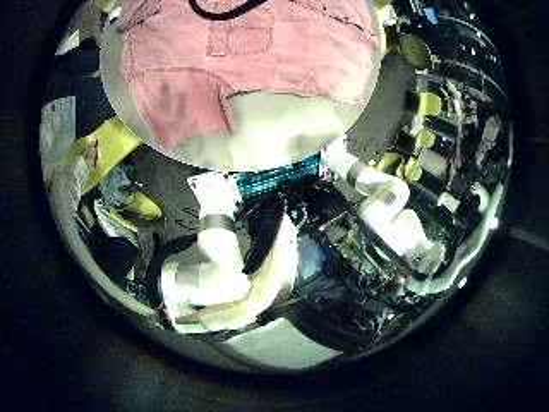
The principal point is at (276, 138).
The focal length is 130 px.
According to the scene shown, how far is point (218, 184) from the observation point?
1.152 feet

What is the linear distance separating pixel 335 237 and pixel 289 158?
2902 mm

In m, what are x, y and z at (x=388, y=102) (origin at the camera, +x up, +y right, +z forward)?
(0.589, 1.790, 1.608)

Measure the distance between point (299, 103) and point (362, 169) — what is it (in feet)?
0.918

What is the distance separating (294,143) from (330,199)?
0.930 ft

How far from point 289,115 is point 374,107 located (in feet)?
6.039

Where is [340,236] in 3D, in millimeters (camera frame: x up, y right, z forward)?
(-2005, 1323, 2099)

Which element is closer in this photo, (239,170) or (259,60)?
(259,60)

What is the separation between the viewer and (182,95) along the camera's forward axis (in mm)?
206

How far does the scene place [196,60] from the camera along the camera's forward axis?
0.632 ft

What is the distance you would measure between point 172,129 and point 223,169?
0.147 metres

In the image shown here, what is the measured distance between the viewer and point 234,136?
0.281 meters

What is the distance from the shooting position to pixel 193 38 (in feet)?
0.568

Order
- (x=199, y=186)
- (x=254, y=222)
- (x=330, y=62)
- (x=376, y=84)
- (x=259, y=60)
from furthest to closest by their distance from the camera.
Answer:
(x=376, y=84) > (x=254, y=222) > (x=199, y=186) > (x=330, y=62) > (x=259, y=60)

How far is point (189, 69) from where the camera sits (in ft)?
0.634

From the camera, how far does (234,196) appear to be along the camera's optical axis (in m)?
0.390

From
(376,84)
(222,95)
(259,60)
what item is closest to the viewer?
(222,95)

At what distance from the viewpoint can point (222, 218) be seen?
0.254 metres

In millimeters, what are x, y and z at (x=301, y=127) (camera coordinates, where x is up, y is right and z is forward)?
(29, 64, 333)

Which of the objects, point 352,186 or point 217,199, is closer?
point 217,199

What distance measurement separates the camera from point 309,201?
459 mm

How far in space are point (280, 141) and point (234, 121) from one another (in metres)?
0.124

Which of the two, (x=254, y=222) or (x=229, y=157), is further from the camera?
(x=254, y=222)
